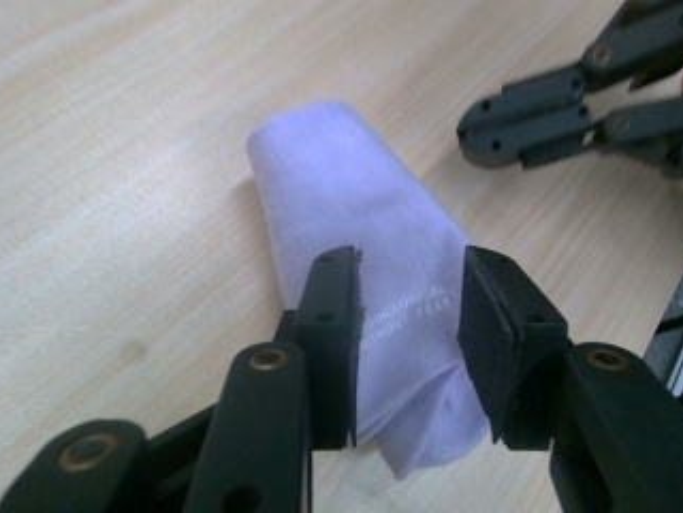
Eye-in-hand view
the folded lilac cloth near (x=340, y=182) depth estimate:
4.1 in
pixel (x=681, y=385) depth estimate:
46.0 in
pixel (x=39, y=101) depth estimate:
5.0 in
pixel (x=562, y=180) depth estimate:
7.9 in
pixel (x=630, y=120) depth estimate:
5.2 in
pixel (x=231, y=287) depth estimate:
5.4 in
